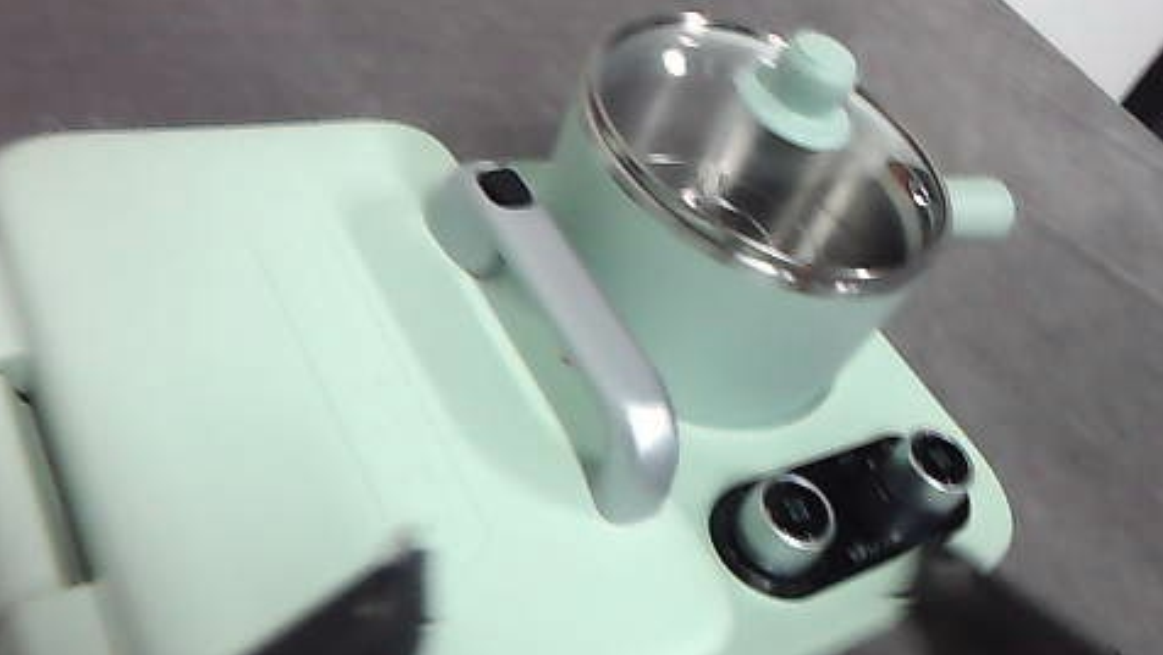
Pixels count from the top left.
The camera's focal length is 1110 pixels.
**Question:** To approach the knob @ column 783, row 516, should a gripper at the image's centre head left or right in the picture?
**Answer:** right

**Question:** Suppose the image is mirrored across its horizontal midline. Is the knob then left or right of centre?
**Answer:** right

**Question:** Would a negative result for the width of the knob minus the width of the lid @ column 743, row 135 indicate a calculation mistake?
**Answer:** no

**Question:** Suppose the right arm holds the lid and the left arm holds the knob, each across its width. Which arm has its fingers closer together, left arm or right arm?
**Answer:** left arm

